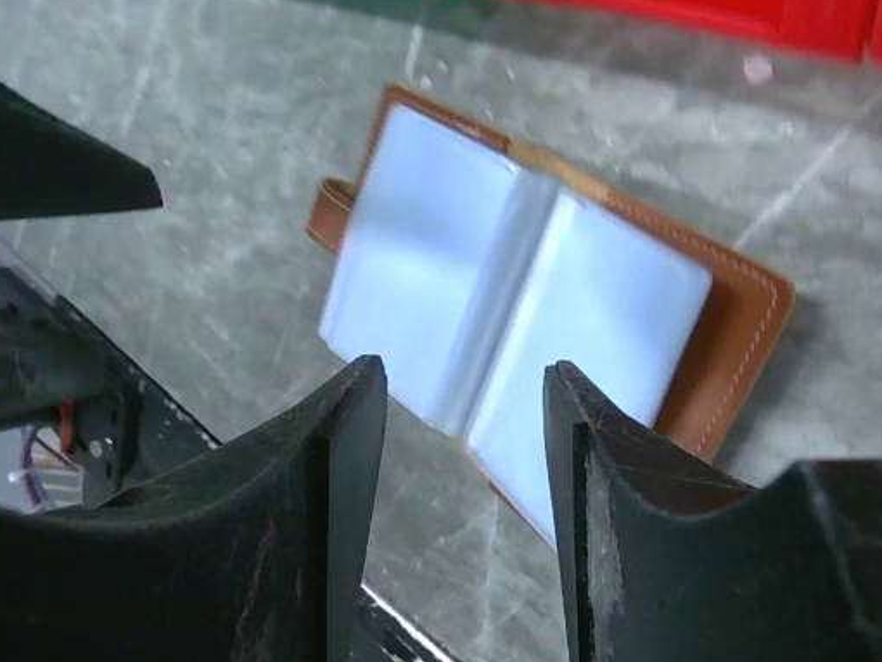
How far ahead of the fingertips is the brown card holder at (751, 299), measured along the gripper's pointing direction? A rough figure will do. Spell it out.
=> two centimetres
left or right of the jaws: the brown card holder
=> right
